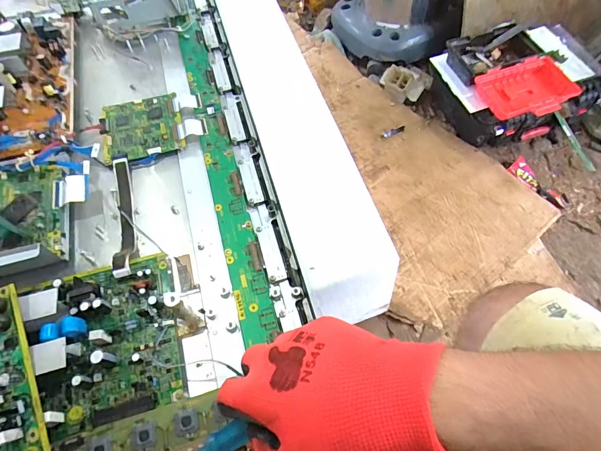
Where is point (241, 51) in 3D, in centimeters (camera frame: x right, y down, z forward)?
(-11.0, -32.6, 69.2)

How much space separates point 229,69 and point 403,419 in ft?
1.946

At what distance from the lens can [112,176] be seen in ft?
1.779

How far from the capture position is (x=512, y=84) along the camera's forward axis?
2.798ft

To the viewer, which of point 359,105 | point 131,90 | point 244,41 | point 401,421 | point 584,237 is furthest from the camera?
point 359,105

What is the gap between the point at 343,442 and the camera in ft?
0.670

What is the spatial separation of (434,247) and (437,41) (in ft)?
2.077

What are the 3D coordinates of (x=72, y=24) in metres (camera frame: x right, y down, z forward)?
(-0.425, -0.375, 0.693)

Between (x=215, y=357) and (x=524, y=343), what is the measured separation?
0.998 feet

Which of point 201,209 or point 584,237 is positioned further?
point 584,237

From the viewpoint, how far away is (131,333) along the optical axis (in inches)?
16.56

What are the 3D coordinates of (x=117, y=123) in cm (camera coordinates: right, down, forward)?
(-28.7, -16.0, 58.3)

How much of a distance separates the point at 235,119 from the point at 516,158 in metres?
0.743

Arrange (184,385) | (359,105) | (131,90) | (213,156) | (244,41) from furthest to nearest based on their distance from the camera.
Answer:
(359,105) → (244,41) → (131,90) → (213,156) → (184,385)

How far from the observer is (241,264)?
46.4cm

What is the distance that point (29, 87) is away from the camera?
619mm

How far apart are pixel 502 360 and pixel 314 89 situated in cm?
52.4

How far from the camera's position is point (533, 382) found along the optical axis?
205mm

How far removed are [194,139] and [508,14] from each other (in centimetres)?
95.0

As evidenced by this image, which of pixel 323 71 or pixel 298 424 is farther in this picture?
pixel 323 71

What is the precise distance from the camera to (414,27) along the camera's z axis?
1079 mm

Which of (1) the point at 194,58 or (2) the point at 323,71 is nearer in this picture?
(1) the point at 194,58

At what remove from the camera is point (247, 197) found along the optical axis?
512mm
